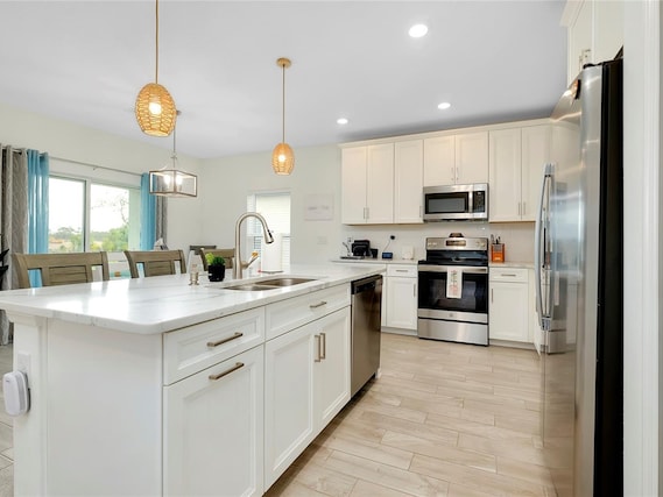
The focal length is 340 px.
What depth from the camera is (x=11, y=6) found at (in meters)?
2.28

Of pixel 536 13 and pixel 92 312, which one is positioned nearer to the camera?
pixel 92 312

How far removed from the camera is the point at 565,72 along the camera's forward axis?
2.87 m

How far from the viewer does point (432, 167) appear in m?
4.17

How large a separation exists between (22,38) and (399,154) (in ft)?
12.0

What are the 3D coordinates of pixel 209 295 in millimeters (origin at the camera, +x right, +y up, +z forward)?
(-525, -201, 1474)

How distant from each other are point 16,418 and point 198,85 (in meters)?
2.99

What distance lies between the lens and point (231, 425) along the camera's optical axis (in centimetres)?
122

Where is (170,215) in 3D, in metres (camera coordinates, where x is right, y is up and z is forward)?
(-2.63, 0.54, 5.64)

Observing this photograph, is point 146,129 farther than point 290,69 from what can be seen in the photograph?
No

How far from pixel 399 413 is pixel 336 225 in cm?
330

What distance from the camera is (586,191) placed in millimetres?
1069

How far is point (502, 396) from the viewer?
8.07 feet

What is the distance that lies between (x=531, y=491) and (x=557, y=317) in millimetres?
844

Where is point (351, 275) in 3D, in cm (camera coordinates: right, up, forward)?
(14, -18, 226)

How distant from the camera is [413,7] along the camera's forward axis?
7.04 feet

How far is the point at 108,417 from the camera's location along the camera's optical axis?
3.56 feet

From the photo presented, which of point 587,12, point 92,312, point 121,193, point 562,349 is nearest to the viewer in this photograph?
point 92,312

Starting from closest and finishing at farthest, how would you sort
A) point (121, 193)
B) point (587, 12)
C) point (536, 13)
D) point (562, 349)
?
1. point (562, 349)
2. point (587, 12)
3. point (536, 13)
4. point (121, 193)

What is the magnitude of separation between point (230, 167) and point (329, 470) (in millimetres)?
5354

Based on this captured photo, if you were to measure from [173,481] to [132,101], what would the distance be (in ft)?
12.8

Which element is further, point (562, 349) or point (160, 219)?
point (160, 219)

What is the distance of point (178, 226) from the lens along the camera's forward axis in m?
5.80
